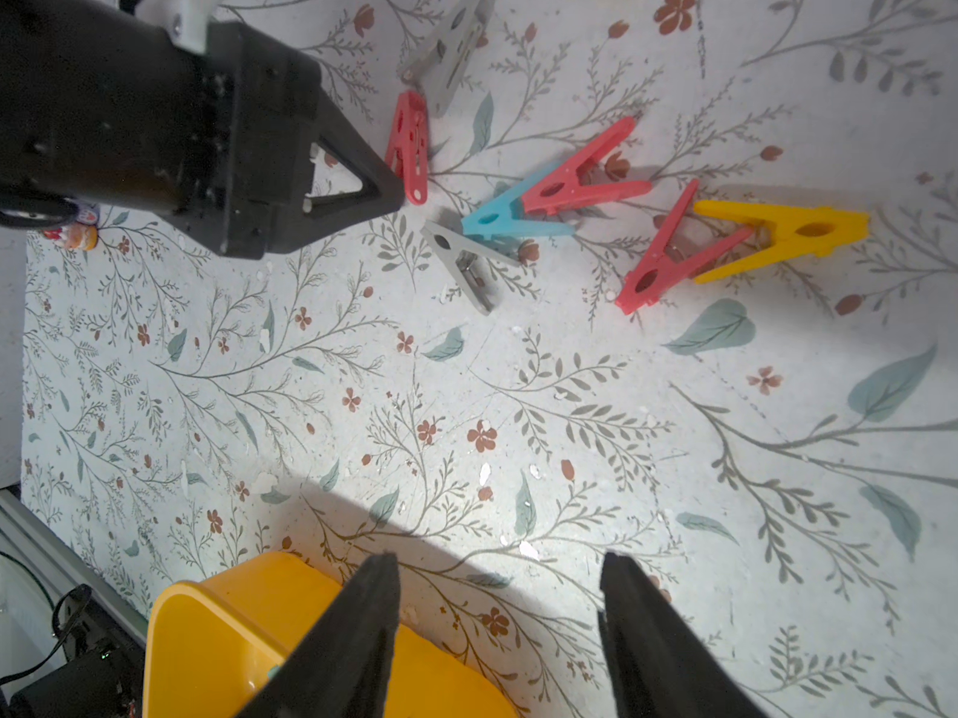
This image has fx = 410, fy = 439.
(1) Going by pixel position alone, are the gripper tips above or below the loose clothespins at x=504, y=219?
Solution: Below.
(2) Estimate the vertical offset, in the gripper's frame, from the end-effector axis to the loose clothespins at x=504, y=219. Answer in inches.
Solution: 2 in up.
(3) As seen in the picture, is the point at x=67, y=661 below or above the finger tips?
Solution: Below.
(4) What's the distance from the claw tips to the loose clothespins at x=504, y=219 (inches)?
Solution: 6 in.
